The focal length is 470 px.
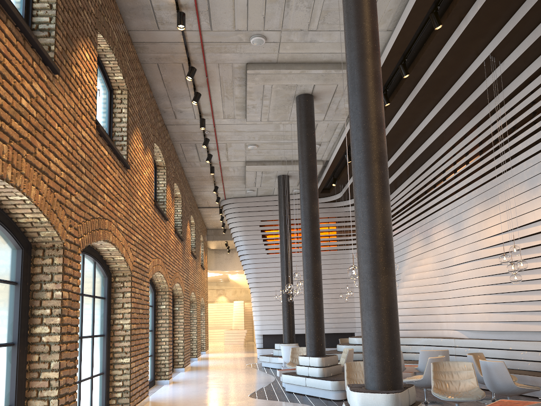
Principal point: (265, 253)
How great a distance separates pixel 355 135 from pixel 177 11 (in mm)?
3937

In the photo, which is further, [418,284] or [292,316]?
[292,316]

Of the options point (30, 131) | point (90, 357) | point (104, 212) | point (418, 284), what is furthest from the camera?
point (418, 284)

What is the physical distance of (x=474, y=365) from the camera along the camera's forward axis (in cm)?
759

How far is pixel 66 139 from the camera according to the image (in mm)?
4810

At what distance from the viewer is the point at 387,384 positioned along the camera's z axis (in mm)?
4465

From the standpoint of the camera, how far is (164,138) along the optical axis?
1100 cm

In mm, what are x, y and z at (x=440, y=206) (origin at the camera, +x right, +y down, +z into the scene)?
(4199, -1125, 11160)

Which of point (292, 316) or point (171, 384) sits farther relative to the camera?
point (292, 316)

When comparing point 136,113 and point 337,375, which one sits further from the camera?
point 337,375

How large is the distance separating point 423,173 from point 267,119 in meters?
4.73

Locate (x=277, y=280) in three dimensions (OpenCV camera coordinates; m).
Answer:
(0.48, 1.02, 17.65)

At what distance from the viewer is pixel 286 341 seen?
14.2 meters

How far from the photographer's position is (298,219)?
17.8 meters

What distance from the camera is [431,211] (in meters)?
11.7

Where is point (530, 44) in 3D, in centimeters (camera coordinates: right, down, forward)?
(401, -315, 702)

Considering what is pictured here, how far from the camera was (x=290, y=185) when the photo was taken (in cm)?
1610

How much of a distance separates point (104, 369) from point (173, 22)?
5539 millimetres

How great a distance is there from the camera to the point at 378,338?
454cm

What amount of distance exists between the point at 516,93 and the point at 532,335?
4328 mm

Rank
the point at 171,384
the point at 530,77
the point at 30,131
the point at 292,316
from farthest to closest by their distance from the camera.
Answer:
the point at 292,316 > the point at 171,384 > the point at 530,77 > the point at 30,131

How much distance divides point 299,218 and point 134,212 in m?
10.6

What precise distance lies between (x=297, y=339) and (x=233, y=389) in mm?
8548
